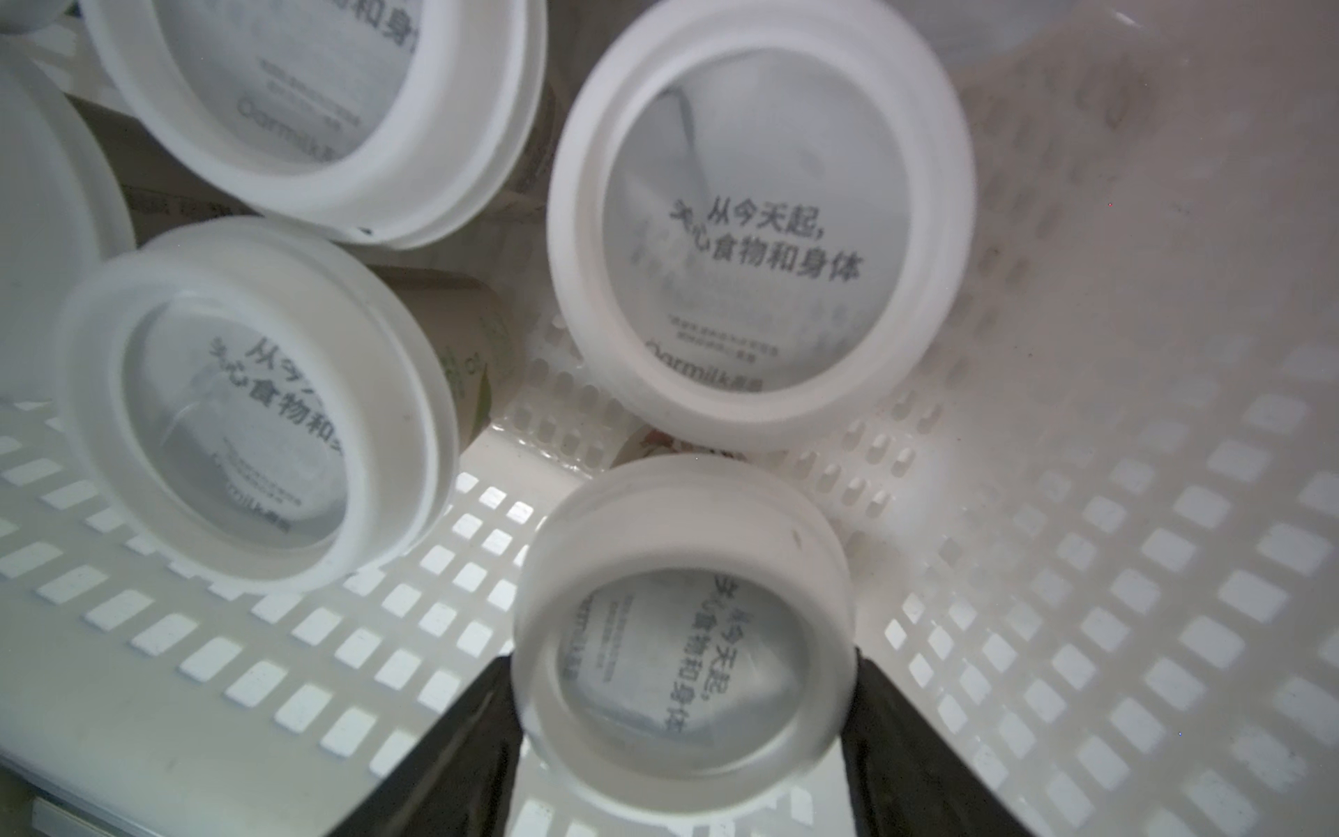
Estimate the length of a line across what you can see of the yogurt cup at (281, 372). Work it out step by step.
Real size ≈ 6.8 cm
Edge pixels: (217, 581), (322, 241)
Apparent size = sqrt((322 - 217)^2 + (581 - 241)^2) = 356 px
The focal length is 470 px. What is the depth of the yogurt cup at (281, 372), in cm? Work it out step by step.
Distance = focal length * real size / apparent size = 470 * 6.8 / 356 = 9.0 cm
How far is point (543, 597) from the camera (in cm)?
7.8
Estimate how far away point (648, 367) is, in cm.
8.0
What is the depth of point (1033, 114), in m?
0.135
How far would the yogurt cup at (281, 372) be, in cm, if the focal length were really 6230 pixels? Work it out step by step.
Distance = focal length * real size / apparent size = 6230 * 6.8 / 356 = 119.0 cm
